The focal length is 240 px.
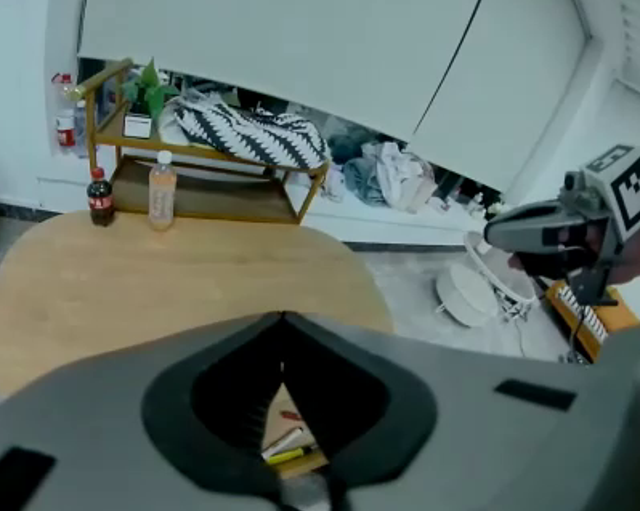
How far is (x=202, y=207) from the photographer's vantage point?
0.725 metres

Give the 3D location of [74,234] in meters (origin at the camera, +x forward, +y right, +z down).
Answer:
(0.426, -0.601, -0.017)

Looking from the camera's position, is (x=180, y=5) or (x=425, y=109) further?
(x=425, y=109)

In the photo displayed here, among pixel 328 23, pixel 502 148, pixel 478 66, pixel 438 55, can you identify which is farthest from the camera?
pixel 502 148

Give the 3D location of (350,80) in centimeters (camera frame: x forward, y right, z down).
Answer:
(96.2, 17.1, -81.6)

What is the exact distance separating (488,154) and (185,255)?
233.3 cm

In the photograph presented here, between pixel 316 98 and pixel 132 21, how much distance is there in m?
0.865

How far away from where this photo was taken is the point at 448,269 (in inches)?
66.78

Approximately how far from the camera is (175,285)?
50.3 cm

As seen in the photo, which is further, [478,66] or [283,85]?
[478,66]

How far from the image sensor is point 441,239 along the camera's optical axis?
2.062 m

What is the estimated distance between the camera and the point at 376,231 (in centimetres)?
159.7

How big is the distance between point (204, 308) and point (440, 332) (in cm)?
149.7

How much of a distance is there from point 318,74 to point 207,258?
3.024ft

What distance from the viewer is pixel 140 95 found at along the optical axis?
0.399m

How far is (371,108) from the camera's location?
111.5 centimetres

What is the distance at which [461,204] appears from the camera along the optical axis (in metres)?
2.321

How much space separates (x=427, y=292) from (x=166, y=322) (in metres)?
1.725

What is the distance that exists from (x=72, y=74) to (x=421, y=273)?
2395 mm

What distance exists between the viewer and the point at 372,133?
57.19 inches

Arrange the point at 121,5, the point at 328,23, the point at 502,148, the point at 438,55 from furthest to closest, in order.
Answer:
the point at 502,148
the point at 438,55
the point at 328,23
the point at 121,5

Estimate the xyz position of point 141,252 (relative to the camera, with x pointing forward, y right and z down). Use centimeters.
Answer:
(50.6, -43.2, 1.1)

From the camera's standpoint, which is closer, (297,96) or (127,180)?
(127,180)
